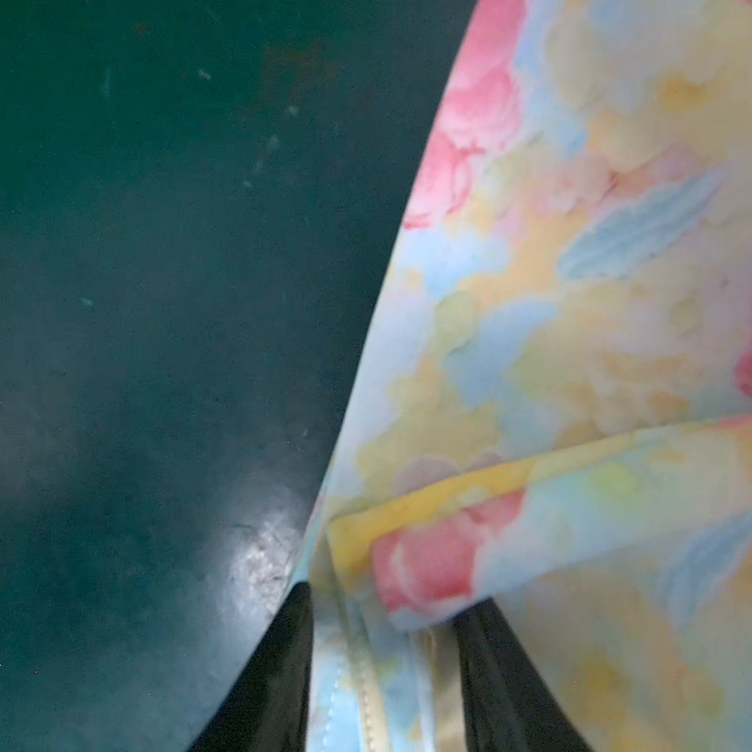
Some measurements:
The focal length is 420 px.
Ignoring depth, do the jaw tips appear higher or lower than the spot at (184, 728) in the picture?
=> Higher.
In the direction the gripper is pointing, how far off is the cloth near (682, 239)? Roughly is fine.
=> 3cm.
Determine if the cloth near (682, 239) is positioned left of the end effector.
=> no
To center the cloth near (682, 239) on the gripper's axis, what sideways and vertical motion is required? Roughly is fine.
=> 7cm to the right, 7cm up.
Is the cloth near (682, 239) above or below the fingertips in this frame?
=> Above.
